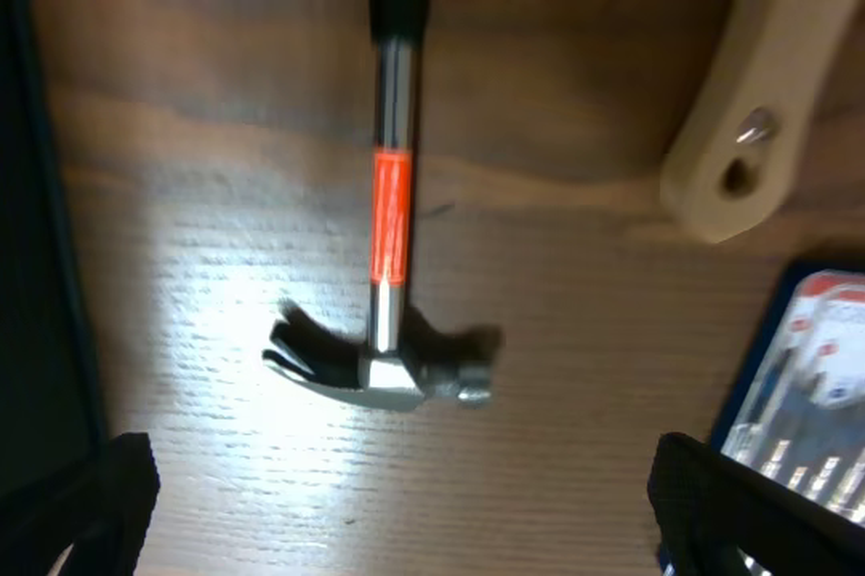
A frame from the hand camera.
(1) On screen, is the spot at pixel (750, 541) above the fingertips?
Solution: No.
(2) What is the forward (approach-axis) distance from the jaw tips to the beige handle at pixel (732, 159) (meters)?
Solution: The beige handle at pixel (732, 159) is 0.056 meters ahead.
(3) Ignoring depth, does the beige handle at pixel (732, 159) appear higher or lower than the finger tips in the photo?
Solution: The beige handle at pixel (732, 159) is higher in the photo.
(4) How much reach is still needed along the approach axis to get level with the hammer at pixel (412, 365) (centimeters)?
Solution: Around 5.7 centimeters to go.
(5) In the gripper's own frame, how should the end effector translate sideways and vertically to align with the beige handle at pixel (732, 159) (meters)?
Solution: The alignment correction needed for the beige handle at pixel (732, 159) in the tool frame is 0.081 meters to the right and 0.047 meters up.
